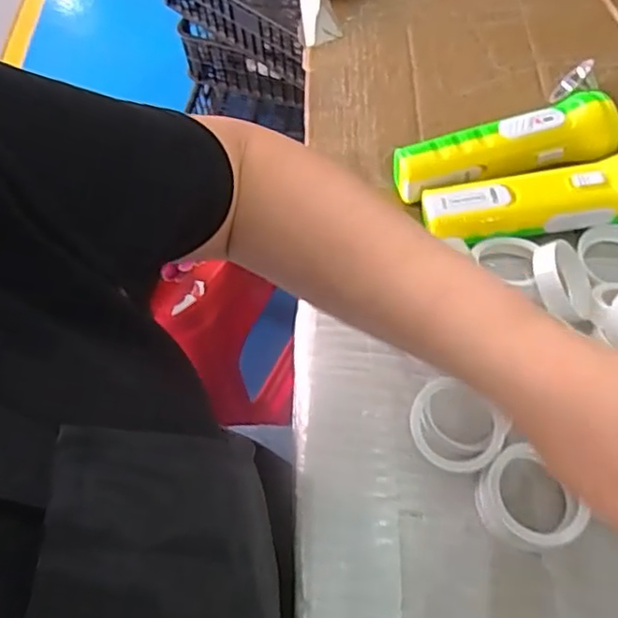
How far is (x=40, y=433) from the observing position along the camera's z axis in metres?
0.208

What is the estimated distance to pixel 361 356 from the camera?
422 millimetres

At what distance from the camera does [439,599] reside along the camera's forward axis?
14.28 inches

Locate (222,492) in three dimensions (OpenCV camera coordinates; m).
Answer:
(-0.036, 0.073, 0.267)

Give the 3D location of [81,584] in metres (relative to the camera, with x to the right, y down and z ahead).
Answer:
(-0.071, 0.085, 0.207)

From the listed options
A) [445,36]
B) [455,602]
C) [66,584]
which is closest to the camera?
[66,584]

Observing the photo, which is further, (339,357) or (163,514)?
(339,357)

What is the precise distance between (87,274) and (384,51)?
0.420m

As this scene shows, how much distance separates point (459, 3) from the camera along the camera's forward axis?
0.579 metres

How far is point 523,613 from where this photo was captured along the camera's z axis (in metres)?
0.359

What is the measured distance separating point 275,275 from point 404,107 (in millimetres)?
255

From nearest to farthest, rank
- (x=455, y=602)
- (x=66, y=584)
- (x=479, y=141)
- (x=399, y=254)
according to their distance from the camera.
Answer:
(x=66, y=584) < (x=399, y=254) < (x=455, y=602) < (x=479, y=141)

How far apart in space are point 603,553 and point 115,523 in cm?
27.3

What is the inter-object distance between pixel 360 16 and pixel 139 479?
0.497 meters

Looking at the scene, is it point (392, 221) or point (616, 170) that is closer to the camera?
point (392, 221)

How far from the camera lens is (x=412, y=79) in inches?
21.25

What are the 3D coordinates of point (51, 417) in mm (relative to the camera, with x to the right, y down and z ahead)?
(-85, 35, 212)

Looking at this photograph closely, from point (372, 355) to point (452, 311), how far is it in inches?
6.09

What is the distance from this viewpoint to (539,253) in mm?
419

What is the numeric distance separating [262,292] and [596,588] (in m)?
0.548

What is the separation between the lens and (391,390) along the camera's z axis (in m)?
0.410

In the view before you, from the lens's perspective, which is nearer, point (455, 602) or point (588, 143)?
point (455, 602)

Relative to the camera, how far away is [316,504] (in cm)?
39.0
